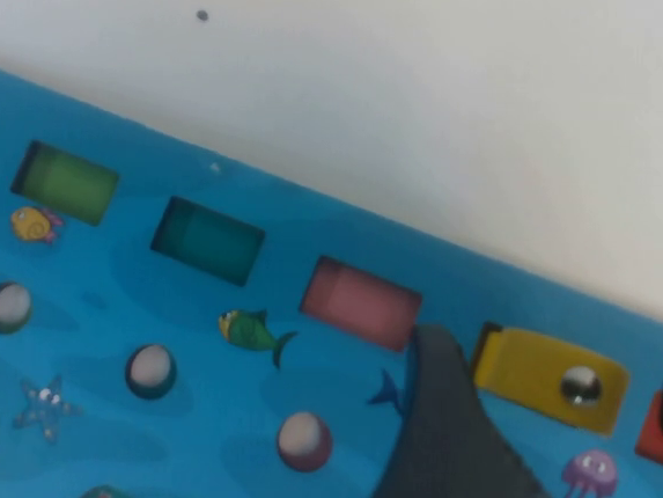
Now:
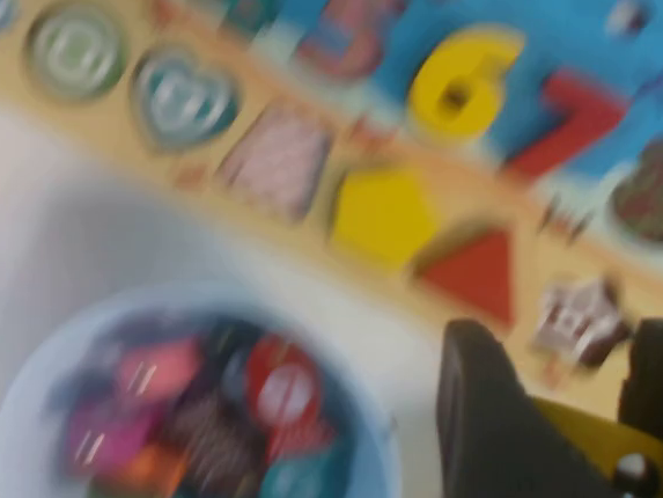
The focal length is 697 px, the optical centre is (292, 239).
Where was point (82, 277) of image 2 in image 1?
out of view
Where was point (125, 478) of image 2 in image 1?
out of view
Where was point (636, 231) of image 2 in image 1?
out of view
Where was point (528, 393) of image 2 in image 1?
on the gripper
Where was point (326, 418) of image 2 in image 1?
out of view
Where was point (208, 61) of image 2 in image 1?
out of view
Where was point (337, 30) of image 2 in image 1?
out of view
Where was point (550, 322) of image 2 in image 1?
out of view
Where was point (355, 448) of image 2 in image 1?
out of view
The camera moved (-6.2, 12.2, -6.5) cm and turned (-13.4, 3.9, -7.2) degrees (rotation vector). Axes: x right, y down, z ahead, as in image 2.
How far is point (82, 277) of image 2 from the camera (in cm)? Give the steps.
Match in image 1: out of view, so can't triangulate
Estimated depth ≈ 25.8 cm
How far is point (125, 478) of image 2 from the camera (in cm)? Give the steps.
Match in image 1: out of view, so can't triangulate
Estimated depth ≈ 22.6 cm
